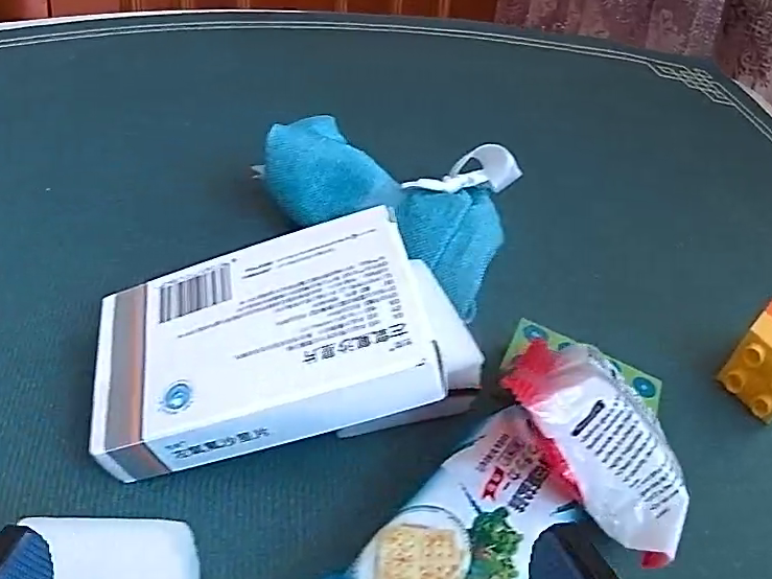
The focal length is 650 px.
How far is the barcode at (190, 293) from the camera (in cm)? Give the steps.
Actual span ≈ 2.5 cm
Endpoints: (159, 305), (230, 280)
Span in pixels = √((230 − 159)² + (305 − 280)²) = 75 px
Depth = focal length × actual span ÷ span in pixels = 650 × 2.5 ÷ 75 = 21.7 cm
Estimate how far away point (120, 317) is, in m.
0.21
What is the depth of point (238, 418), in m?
0.17
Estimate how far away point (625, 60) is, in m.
0.47
